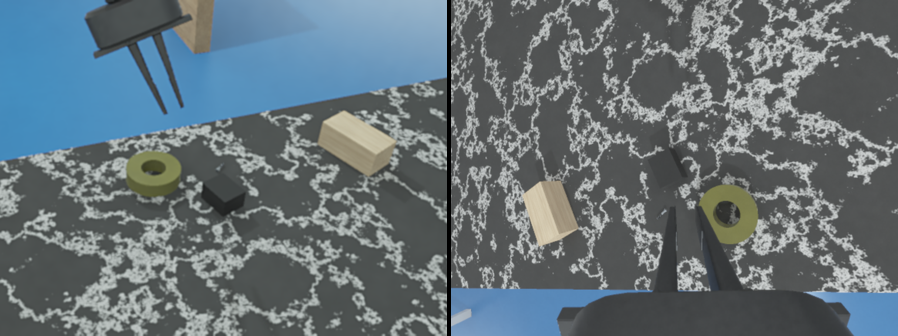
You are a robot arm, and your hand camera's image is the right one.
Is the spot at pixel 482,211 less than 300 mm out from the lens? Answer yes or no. No
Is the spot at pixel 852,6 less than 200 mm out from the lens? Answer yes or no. No
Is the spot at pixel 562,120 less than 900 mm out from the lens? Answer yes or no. Yes
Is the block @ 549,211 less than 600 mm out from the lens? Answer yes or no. Yes
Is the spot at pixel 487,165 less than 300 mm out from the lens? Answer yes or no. No
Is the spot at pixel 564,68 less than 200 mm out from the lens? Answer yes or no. No
